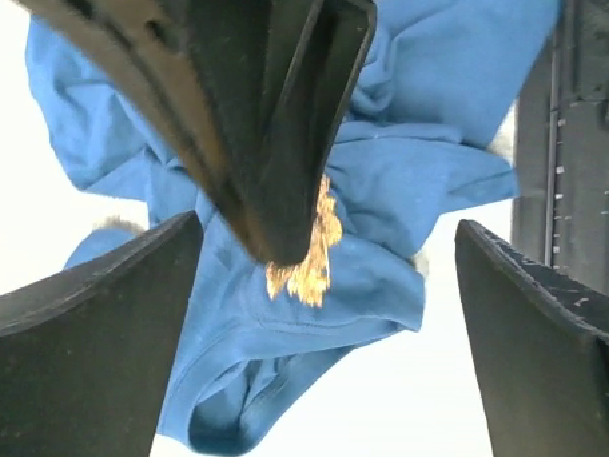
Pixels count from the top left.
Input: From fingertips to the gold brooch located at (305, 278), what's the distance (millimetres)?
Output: 22 mm.
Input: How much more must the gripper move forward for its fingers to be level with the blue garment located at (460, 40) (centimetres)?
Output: 25.8 cm.
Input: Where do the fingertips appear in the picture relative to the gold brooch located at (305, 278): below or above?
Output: Above.
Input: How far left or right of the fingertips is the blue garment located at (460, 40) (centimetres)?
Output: Right: 9.1 cm.
